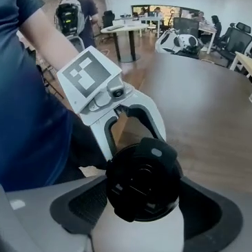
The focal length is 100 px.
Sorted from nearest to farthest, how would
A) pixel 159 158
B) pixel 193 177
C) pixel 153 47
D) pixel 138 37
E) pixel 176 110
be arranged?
pixel 159 158 < pixel 193 177 < pixel 176 110 < pixel 153 47 < pixel 138 37

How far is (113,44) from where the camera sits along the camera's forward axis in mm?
2791

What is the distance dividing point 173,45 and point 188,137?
1507 mm

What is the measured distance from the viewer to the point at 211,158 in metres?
0.257

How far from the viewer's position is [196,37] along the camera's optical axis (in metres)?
1.076

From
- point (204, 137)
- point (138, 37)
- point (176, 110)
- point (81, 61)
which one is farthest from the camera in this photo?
point (138, 37)

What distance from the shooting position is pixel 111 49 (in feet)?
8.448

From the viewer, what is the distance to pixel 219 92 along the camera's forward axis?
0.388m

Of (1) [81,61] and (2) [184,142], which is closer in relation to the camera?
(1) [81,61]

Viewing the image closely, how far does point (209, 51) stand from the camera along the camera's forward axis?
1.914 m

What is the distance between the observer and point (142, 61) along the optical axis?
6.322ft

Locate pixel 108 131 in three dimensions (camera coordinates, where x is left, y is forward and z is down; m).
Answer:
(0.031, 0.180, 0.009)

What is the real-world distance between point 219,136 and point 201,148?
0.326ft

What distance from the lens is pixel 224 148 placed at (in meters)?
0.259

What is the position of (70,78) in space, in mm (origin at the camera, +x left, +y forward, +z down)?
(81, 136, -67)

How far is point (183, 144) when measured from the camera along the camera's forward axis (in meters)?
0.302

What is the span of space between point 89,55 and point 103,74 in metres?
0.037

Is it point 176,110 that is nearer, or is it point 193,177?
point 193,177

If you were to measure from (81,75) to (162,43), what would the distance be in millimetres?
1569

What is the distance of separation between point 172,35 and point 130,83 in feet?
3.154

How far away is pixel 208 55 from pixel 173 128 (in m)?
3.163

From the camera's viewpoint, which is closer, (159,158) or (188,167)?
(159,158)

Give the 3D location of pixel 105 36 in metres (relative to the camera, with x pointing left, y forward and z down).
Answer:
(0.904, 3.150, -3.264)
